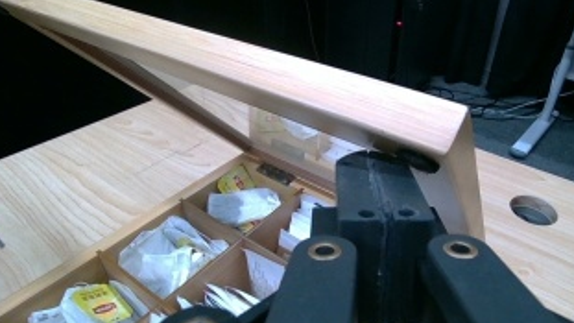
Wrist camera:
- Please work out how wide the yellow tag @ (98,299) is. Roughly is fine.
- 2 cm
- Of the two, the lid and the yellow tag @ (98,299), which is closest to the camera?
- the lid
